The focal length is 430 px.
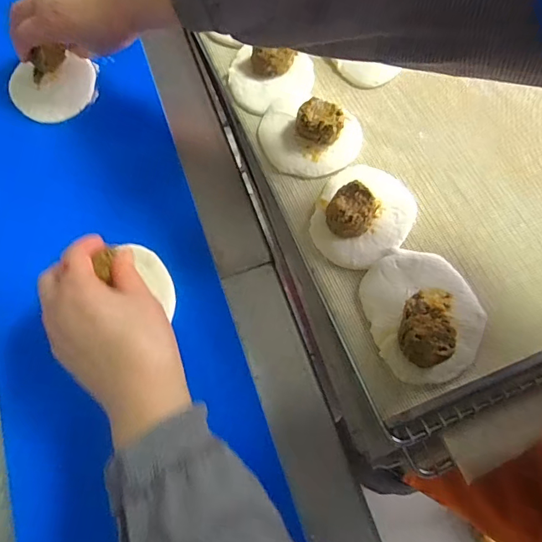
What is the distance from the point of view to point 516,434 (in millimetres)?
331

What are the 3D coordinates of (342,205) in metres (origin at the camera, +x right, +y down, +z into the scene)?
(0.058, -0.053, 0.351)

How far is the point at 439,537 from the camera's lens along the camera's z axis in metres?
1.082

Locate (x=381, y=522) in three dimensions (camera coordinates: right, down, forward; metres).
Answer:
(0.285, 0.647, 1.107)

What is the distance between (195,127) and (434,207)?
0.276 metres

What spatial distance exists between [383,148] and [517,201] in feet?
0.424

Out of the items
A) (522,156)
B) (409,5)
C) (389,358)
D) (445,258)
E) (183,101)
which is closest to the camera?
(409,5)

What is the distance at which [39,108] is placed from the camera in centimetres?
45.0

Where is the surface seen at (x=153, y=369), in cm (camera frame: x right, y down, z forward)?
(-7.3, 6.1, 26.7)

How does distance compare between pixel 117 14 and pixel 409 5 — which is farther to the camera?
pixel 117 14

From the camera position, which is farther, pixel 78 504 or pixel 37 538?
pixel 78 504

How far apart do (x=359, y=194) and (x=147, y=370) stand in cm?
21.5

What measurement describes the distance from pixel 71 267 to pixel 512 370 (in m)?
0.334

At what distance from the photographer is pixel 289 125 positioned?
412mm

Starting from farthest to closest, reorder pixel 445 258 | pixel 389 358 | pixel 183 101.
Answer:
pixel 183 101
pixel 445 258
pixel 389 358

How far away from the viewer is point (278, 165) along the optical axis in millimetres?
394

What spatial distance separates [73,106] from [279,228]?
258 mm

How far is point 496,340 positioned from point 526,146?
7.66 inches

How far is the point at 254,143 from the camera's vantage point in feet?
1.339

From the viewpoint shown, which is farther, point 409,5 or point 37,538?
point 37,538

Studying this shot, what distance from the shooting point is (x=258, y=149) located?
1.310 feet

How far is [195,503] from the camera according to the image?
0.223 m

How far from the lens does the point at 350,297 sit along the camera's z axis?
351mm
